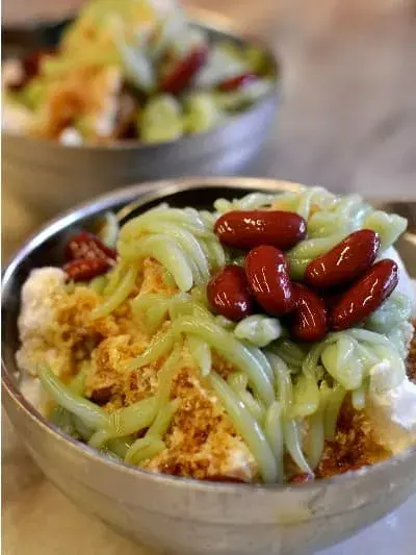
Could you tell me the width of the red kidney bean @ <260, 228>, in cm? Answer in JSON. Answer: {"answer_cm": 0.7}
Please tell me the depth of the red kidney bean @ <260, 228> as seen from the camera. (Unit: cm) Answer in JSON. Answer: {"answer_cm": 26.0}
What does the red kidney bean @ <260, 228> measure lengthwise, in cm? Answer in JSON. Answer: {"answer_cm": 1.9}
